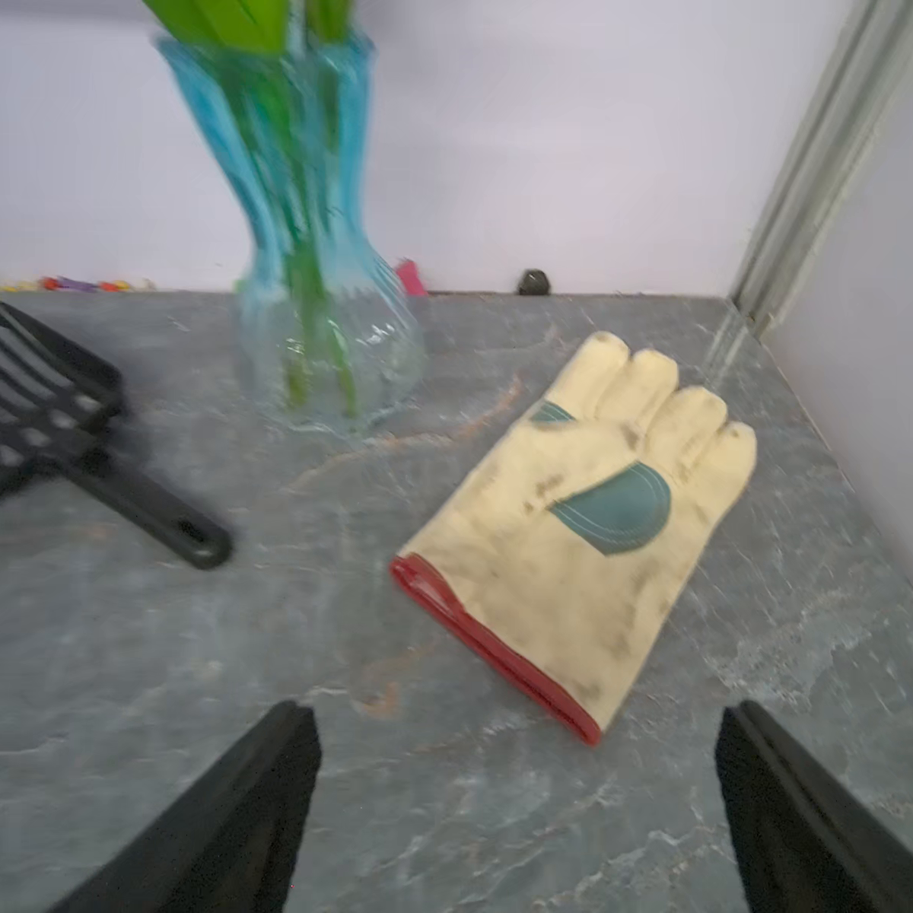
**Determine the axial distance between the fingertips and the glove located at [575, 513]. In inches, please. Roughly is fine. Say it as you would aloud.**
Seven inches

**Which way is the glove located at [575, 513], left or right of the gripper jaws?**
Right

